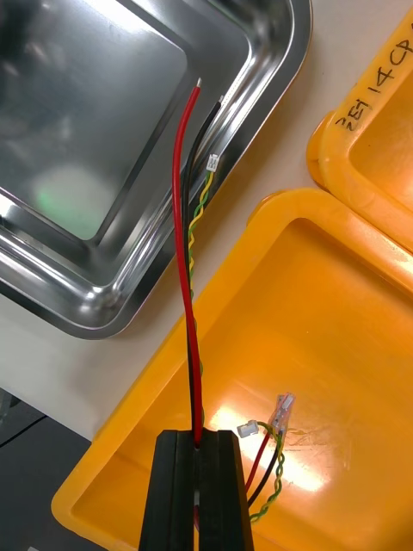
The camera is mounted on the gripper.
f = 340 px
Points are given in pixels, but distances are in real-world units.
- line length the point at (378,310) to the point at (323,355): 53 millimeters
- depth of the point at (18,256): 256 millimeters
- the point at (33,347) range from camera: 292 millimeters
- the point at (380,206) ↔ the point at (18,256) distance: 244 millimeters
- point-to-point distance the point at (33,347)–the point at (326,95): 294 millimeters
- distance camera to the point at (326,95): 207 millimeters
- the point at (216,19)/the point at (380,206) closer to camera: the point at (380,206)
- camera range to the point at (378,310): 248 millimeters
